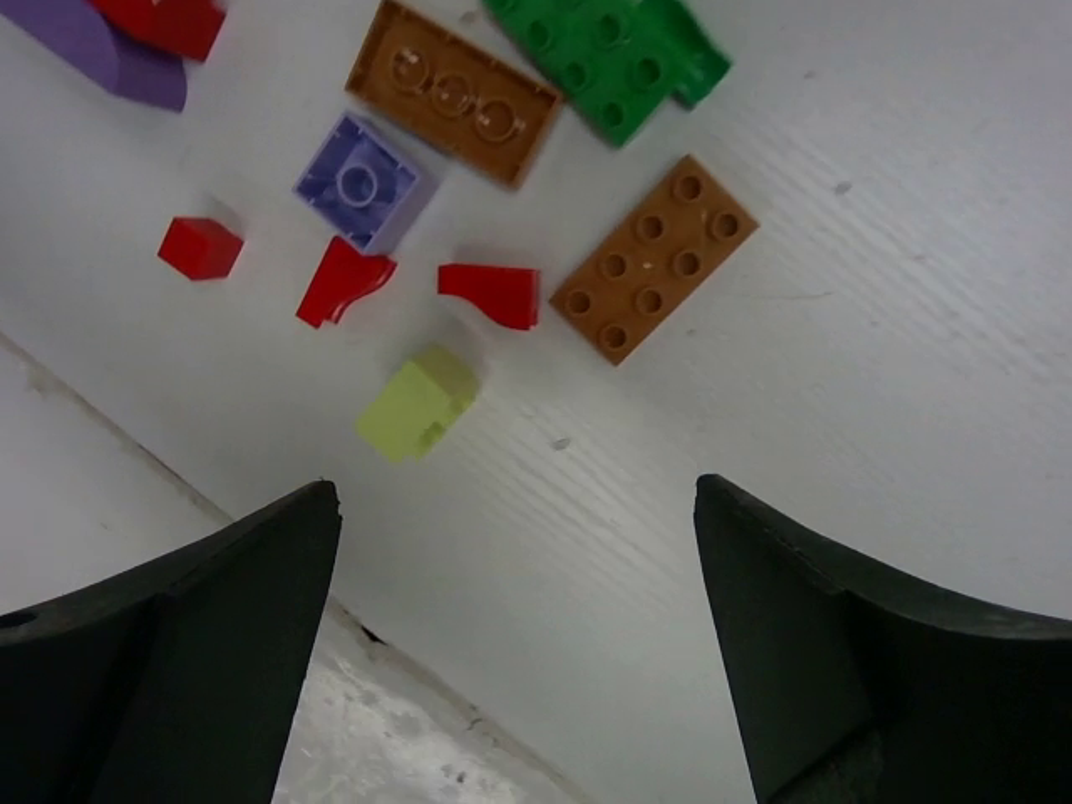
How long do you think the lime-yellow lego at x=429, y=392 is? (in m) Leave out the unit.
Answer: 0.042
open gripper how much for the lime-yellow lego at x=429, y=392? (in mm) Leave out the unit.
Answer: 24
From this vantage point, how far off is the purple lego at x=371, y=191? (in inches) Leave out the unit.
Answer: 8.3
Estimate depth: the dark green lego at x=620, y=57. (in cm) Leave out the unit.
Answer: 19.0
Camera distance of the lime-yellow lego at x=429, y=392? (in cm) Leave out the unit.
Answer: 21.1
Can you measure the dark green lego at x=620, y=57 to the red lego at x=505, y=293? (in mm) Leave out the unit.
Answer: 77
